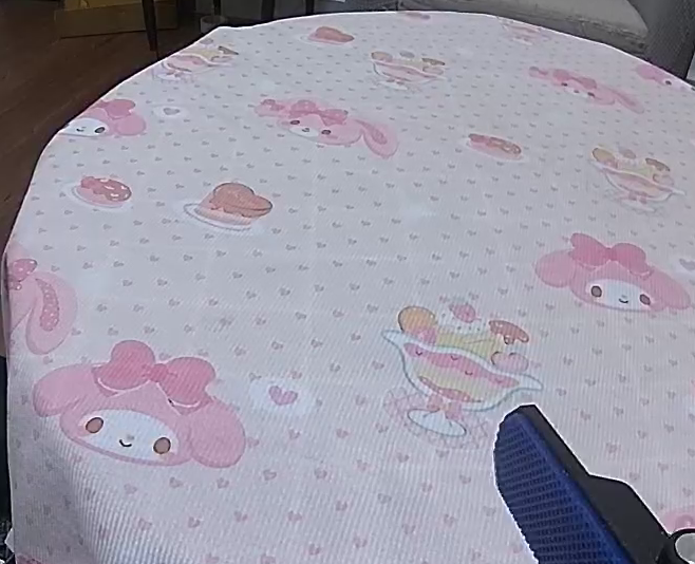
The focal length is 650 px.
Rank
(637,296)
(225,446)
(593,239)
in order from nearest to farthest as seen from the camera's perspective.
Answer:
(225,446), (637,296), (593,239)

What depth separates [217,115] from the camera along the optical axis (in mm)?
344

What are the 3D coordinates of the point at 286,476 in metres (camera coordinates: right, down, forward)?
(-0.017, 0.058, 0.186)

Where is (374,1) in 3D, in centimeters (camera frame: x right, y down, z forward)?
(6.3, -51.6, 112.9)

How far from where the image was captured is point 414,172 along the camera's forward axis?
0.315 metres

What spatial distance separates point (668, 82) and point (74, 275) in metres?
0.439

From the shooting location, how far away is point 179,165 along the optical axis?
1.001 ft

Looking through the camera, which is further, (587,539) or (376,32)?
(376,32)

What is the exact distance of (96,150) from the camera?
310 millimetres

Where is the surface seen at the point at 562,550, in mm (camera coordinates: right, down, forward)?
(35, 42, 91)

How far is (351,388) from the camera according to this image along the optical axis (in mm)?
214

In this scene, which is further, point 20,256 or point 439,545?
point 20,256

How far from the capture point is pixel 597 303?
0.254 meters

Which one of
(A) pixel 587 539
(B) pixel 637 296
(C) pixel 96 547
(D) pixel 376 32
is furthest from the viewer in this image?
(D) pixel 376 32

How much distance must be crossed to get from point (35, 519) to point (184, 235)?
0.431 feet

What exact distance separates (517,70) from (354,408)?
308mm

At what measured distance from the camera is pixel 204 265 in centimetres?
25.3

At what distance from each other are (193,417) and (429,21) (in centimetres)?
39.2

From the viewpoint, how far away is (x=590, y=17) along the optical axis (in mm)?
1060

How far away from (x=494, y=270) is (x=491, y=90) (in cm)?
17.8

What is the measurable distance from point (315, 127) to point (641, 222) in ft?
0.586

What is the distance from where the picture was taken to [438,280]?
0.258 metres
